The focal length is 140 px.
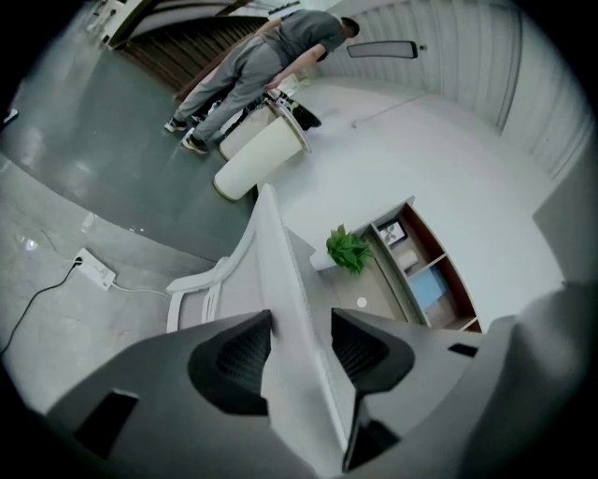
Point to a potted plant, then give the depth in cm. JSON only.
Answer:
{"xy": [348, 250], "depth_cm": 55.9}

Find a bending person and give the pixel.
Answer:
(270, 52)

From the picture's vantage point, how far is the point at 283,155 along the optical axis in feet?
2.934

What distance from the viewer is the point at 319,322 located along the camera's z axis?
394mm

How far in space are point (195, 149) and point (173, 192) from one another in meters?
0.516

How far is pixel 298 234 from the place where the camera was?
98.6 cm

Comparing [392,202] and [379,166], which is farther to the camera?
[379,166]

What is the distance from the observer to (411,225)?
0.605 metres

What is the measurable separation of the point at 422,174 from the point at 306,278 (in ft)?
3.111

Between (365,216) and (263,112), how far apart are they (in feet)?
4.274

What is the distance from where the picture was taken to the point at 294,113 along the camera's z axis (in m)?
1.011

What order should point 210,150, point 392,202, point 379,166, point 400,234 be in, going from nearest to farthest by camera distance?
point 400,234 < point 392,202 < point 379,166 < point 210,150

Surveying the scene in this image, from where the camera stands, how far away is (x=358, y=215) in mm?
815

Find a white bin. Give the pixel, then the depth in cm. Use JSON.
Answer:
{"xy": [264, 154], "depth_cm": 85.5}

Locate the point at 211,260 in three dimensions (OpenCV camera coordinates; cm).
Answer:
(-44.2, 10.7, 64.4)

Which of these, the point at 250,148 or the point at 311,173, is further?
the point at 311,173

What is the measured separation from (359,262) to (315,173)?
836 millimetres

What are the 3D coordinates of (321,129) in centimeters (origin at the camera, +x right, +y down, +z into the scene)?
(24.7, -119.0, 129.0)

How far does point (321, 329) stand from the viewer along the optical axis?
0.380 metres

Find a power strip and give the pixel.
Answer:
(95, 271)

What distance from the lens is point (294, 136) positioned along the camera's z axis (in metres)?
0.794
